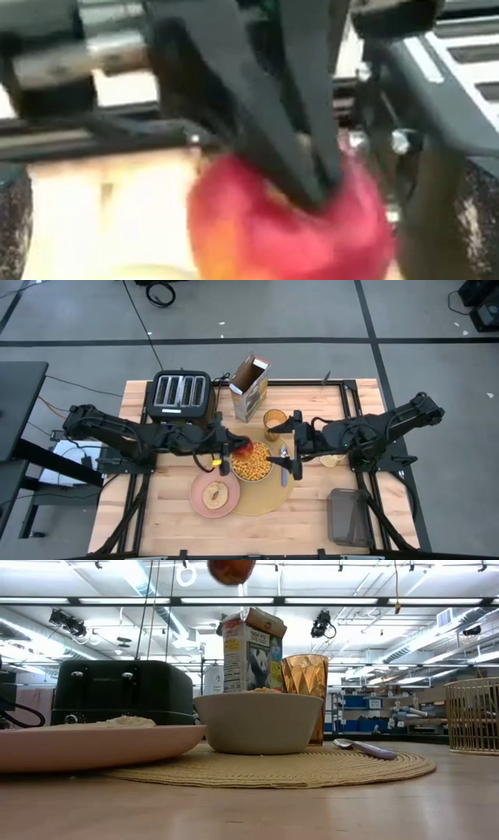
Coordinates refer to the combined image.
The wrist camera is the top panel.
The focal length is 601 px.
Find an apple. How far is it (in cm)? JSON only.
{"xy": [294, 244], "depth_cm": 18.8}
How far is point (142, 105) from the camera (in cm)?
74.2
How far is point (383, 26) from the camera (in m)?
0.265
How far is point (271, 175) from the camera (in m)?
0.193
